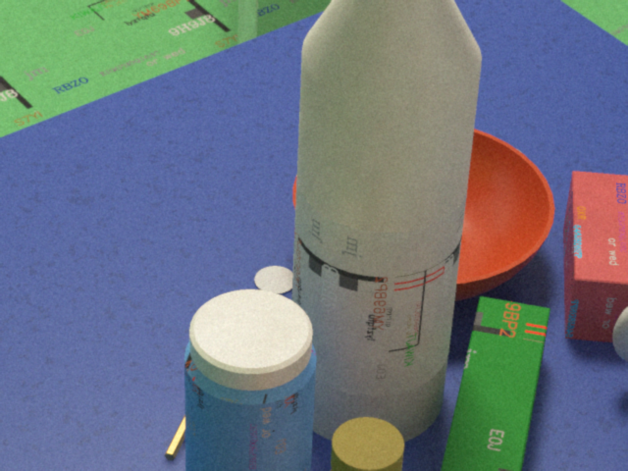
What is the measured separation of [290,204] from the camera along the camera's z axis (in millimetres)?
1210

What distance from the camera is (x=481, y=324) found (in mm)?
1074

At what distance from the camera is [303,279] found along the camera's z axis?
1002mm

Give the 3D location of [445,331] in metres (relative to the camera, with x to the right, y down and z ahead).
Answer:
(0.071, 0.051, 1.027)

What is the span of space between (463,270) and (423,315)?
0.554ft

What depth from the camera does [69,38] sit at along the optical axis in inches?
116.80

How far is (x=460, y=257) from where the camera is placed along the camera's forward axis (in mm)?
1171

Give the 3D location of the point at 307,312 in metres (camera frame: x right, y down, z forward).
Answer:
(-0.003, 0.041, 1.012)

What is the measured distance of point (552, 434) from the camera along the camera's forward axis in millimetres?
1065

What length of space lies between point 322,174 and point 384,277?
6.5 cm

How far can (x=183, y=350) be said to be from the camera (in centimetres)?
110.5

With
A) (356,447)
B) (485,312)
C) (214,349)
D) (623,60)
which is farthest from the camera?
(623,60)

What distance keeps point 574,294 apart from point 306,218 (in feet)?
0.668

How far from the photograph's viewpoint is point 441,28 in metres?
0.902

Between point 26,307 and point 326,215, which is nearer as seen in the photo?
point 326,215

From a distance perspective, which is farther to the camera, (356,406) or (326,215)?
(356,406)

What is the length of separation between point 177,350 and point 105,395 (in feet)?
0.177
